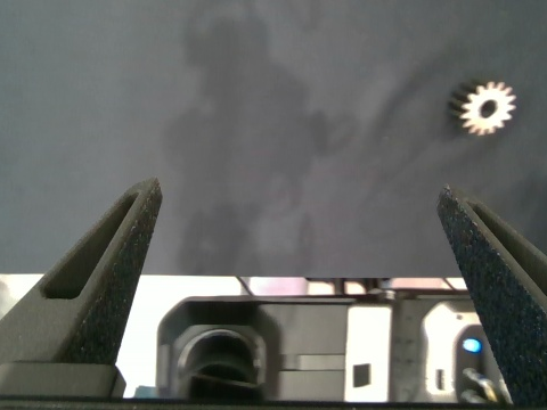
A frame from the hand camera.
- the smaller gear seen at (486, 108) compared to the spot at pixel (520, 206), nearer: The smaller gear seen at (486, 108)
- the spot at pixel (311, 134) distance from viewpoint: 12.4 inches
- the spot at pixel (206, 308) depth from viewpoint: 16.8 inches
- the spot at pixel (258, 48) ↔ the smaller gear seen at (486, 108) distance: 7.4 inches
